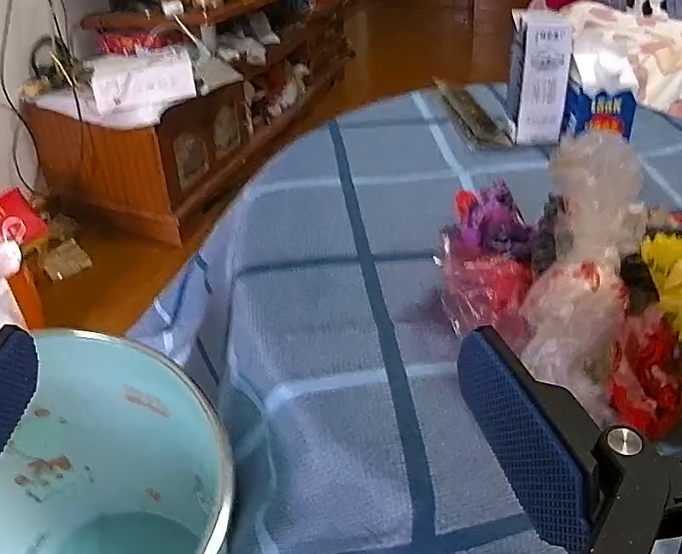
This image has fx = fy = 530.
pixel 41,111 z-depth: 121 centimeters
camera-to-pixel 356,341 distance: 31 centimeters
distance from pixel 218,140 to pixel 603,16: 122 centimeters
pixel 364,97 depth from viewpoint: 223 centimeters
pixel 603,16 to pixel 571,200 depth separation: 105 centimeters
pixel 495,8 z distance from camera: 313 centimeters
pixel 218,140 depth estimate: 145 centimeters
